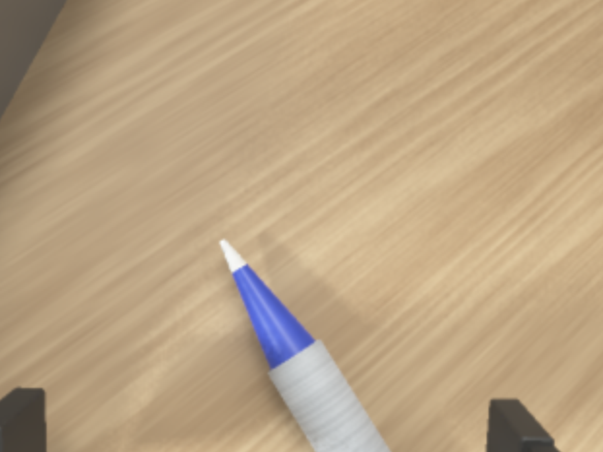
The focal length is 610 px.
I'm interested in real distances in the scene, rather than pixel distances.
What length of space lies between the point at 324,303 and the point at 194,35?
0.311 ft

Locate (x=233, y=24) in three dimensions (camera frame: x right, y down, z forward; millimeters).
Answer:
(-22, -66, 203)

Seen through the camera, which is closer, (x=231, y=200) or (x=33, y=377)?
(x=33, y=377)

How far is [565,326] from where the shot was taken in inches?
7.60

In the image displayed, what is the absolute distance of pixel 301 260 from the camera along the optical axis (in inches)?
7.25

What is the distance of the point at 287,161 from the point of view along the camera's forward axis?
0.192m

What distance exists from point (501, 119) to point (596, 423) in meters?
0.104

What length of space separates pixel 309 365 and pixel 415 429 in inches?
1.67

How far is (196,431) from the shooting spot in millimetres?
165

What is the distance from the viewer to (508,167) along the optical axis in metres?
0.206

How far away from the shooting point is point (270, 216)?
0.186 m

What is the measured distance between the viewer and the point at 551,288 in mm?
196

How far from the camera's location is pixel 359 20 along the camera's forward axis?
21.2 cm

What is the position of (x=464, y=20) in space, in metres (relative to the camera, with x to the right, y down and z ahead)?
(0.058, -0.074, 0.220)

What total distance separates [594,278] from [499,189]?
0.043 meters

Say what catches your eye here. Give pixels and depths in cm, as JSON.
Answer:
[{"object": "marker", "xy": [342, 435], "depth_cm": 15.5}]
